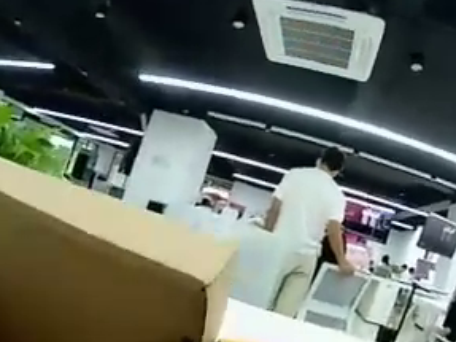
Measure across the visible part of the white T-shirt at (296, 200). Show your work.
True size ≈ 43.3 cm
Opposite edges: (278, 186), (327, 225)
Size in pixels = √((327 − 278)² + (225 − 186)²) = 63 px
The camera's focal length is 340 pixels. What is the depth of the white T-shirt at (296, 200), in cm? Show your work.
Depth = focal length × true size / size in pixels = 340 × 43.3 / 63 = 233.7 cm
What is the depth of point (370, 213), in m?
3.082
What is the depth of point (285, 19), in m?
2.190
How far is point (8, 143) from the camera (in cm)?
67.6
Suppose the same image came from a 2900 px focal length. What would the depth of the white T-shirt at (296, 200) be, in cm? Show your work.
Depth = focal length × true size / size in pixels = 2900 × 43.3 / 63 = 1993.2 cm
